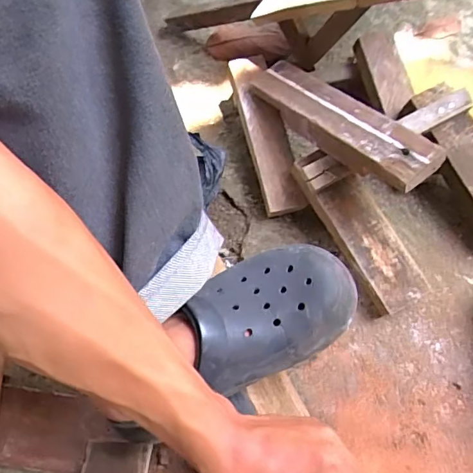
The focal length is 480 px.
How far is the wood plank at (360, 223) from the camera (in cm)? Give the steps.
Opposite edges: (311, 152), (408, 305)
Actual size ≈ 22.1 cm
Size in pixels = √((408 − 311)² + (305 − 152)²) = 181 px
Distance from the camera = focal length × actual size ÷ size in pixels = 480 × 22.1 ÷ 181 = 58.6 cm
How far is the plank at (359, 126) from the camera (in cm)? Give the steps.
Opposite edges: (253, 78), (431, 175)
Actual size ≈ 24.5 cm
Size in pixels = √((431 − 253)² + (175 − 78)²) = 203 px
Distance from the camera = focal length × actual size ÷ size in pixels = 480 × 24.5 ÷ 203 = 57.9 cm
